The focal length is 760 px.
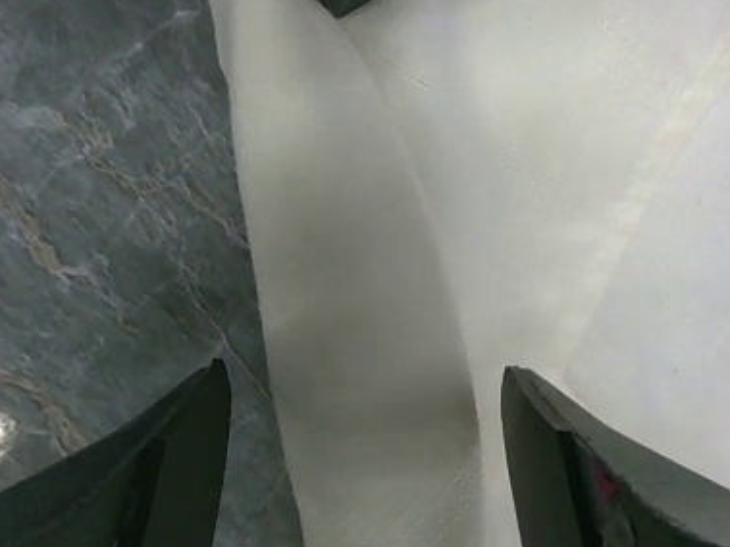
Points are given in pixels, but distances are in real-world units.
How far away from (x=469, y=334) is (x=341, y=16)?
8.2cm

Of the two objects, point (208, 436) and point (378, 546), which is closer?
point (208, 436)

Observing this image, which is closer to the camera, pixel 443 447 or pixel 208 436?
pixel 208 436

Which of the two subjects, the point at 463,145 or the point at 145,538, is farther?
the point at 463,145

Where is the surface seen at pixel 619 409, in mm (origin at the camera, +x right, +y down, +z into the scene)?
(72, 38, 211)

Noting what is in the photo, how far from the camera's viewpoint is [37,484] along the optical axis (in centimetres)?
9.0

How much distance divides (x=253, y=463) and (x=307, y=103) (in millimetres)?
84

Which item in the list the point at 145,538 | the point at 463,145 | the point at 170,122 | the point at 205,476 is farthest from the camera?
the point at 463,145

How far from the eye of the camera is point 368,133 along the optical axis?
172 mm

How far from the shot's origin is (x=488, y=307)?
191mm

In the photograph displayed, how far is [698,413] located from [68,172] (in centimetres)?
18.4

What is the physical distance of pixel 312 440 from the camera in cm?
18.0

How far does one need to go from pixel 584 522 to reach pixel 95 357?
110 millimetres

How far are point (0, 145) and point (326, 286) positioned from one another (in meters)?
0.073

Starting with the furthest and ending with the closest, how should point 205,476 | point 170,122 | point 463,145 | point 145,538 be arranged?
point 463,145 → point 170,122 → point 205,476 → point 145,538

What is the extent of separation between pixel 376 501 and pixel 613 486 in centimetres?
10.7

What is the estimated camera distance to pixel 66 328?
158 millimetres

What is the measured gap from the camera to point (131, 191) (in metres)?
0.159

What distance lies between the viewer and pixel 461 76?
0.181m

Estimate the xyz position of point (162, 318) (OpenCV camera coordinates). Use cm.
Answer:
(-4.4, 1.0, 16.5)

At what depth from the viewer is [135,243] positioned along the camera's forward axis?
0.161 m

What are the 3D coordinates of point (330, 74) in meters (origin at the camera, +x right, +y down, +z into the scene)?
(-0.008, -0.044, 0.166)

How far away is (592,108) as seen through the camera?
194 millimetres
